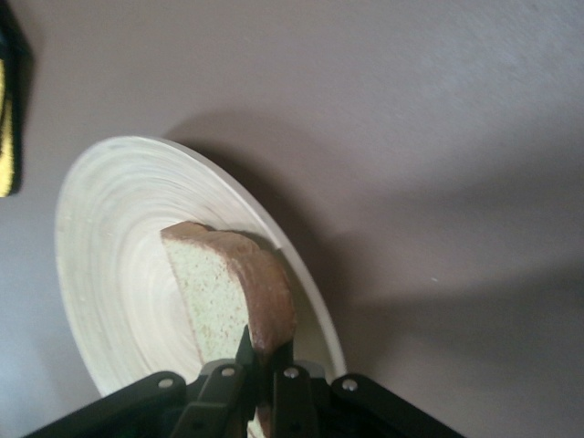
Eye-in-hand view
How much farther from the viewer is the spot at pixel (135,370) than the spot at pixel (176,233)?
0.122 meters.
i need the depth for the spot at pixel (457,58)
0.150 meters.
Please tell me the depth of the spot at pixel (128,190) as seen from the camera.
0.263 meters.
From this vantage point, how far off is the bread located at (220,292)?
0.187 meters.
From the camera, how far is the spot at pixel (173,196)?
0.239 meters.
